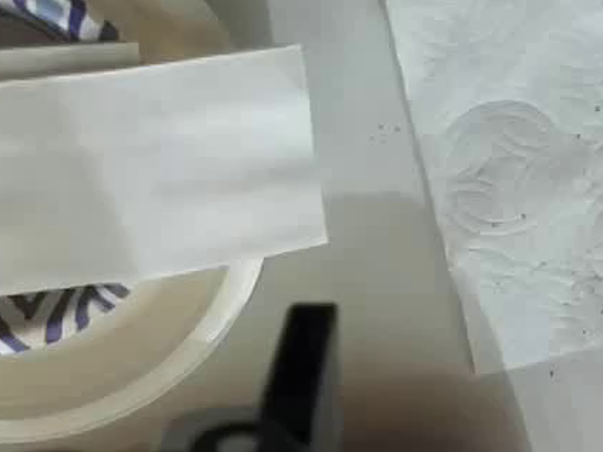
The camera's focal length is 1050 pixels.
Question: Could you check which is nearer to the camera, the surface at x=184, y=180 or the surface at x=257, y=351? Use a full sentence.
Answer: For the surface at x=184, y=180 versus the surface at x=257, y=351, closer to the camera is the surface at x=184, y=180.

